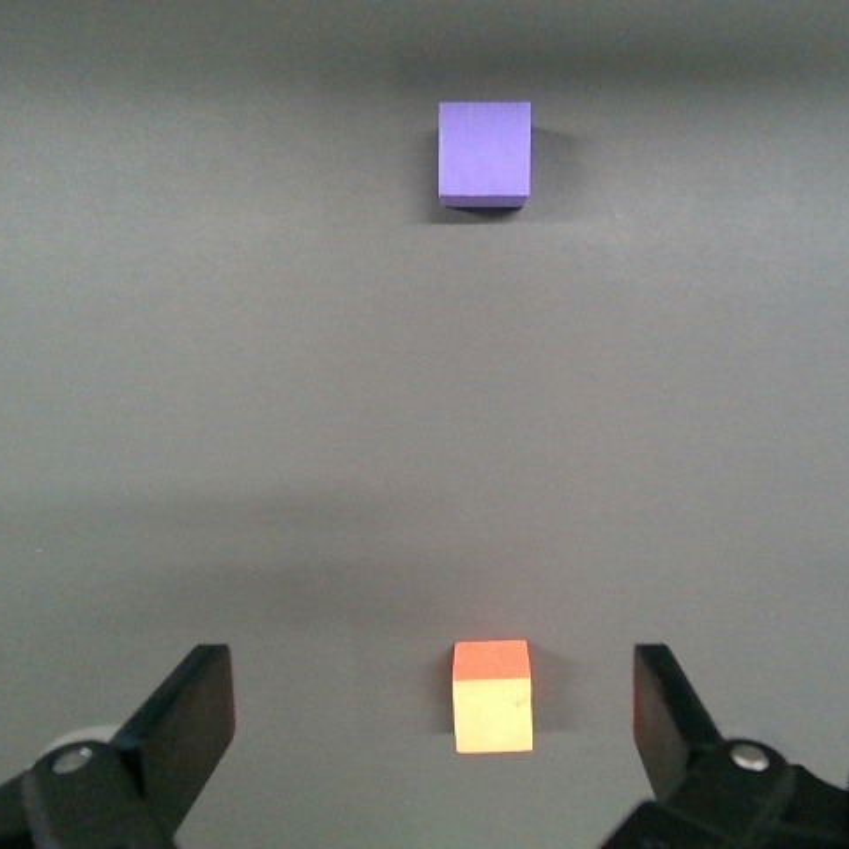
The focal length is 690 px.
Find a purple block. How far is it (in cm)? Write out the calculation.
Position in the image: (485, 137)
Opposite edges: (484, 103), (484, 206)
Apparent size = 206 - 103 = 103 px
True size ≈ 6.5 cm
Depth = focal length * true size / apparent size = 690 * 6.5 / 103 = 43.5 cm
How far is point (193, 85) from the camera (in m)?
0.50
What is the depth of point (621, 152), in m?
0.51
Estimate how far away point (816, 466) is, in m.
0.55
